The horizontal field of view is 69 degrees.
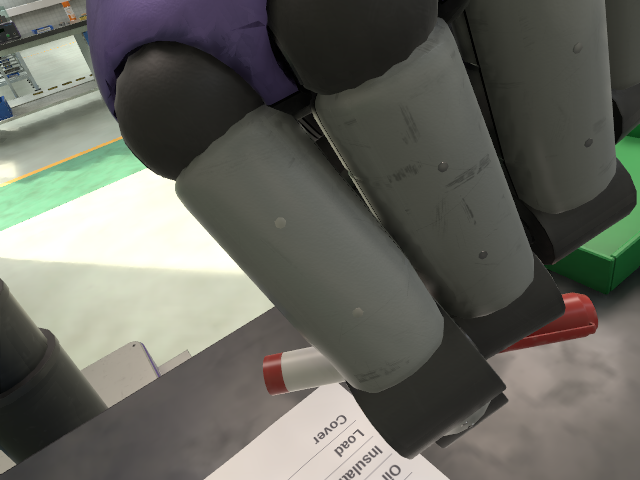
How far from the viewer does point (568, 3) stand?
0.087 metres

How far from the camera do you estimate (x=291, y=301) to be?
3.70 inches

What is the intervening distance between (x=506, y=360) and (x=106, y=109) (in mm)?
5436

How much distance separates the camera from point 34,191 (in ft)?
10.876

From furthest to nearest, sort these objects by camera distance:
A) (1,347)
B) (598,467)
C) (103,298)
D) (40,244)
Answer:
(40,244)
(103,298)
(1,347)
(598,467)

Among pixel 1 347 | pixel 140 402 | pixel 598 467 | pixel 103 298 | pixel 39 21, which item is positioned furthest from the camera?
pixel 39 21

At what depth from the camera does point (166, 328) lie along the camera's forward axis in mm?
1738

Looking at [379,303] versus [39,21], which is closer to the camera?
[379,303]

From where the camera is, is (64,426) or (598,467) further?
(64,426)

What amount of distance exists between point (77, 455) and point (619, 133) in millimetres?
336

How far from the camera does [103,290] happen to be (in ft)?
6.720

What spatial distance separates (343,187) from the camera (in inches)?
3.79

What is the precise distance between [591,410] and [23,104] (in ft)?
19.569

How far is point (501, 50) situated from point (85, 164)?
12.989ft

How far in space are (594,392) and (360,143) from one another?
0.244 m

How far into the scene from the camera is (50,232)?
2678 mm

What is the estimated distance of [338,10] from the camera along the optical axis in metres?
0.072

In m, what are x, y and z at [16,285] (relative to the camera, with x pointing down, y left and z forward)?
(0.220, 1.466, 2.256)

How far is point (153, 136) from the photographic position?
8.4cm

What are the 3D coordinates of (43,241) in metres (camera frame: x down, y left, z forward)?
(0.008, 1.538, 2.599)

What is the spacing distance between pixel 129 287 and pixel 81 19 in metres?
3.583

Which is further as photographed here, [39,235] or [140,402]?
[39,235]

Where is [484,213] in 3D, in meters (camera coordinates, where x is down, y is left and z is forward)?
(-0.006, -0.035, 0.099)
